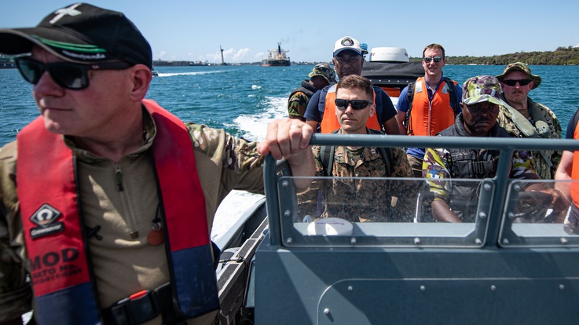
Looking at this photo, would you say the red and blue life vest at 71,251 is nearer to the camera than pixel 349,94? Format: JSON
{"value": true}

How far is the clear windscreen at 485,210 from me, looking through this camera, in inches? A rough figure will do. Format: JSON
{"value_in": 34}

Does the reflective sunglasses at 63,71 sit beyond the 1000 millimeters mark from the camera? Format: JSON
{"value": false}

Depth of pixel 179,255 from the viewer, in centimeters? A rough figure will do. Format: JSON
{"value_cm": 85}

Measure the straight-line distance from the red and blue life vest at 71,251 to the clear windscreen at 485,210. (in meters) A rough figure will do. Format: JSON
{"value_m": 0.75}

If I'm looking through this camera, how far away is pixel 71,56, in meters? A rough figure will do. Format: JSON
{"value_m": 0.74}

